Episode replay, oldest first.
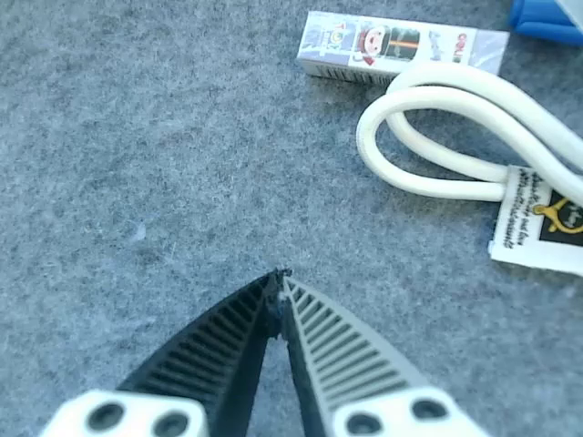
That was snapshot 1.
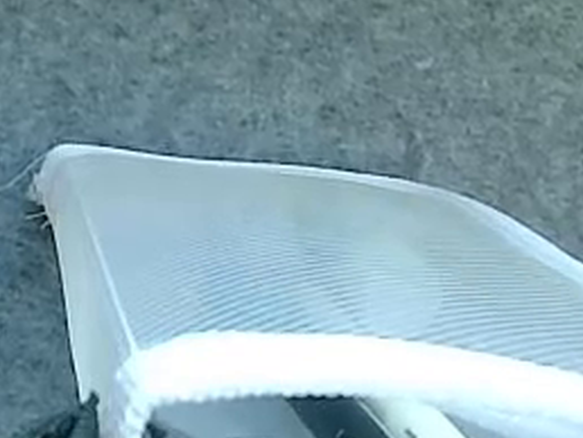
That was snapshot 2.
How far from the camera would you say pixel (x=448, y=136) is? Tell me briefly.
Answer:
The z-distance from the camera to pixel (x=448, y=136) is 34.6 cm.
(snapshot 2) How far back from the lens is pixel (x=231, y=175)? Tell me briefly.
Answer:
Pixel (x=231, y=175) appears at a camera distance of 31.3 cm.
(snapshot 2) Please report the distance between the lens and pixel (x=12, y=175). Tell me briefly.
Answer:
The scene depth at pixel (x=12, y=175) is 30.5 cm.
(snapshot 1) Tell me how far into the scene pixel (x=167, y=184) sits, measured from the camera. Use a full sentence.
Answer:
Relative to the camera, pixel (x=167, y=184) sits at a depth of 15.5 cm.
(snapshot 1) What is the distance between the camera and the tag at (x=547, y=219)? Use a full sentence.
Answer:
The tag at (x=547, y=219) has a depth from the camera of 11.9 cm.
